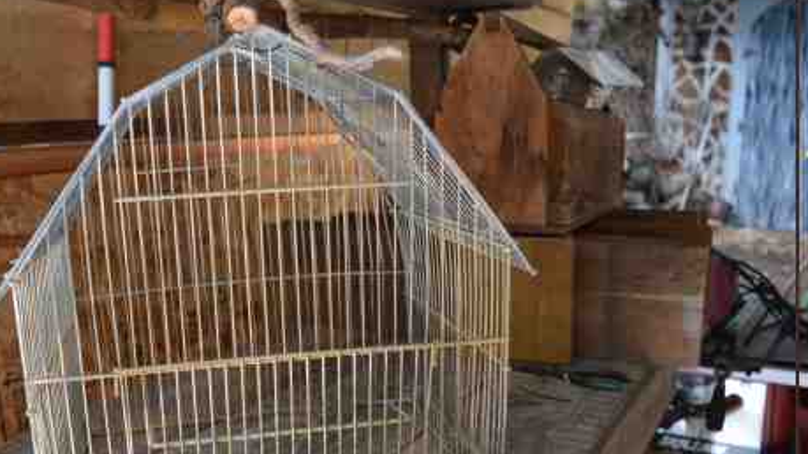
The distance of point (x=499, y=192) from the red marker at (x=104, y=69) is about 445 mm.
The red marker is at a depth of 1224 mm.
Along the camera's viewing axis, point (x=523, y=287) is 1206 mm out.
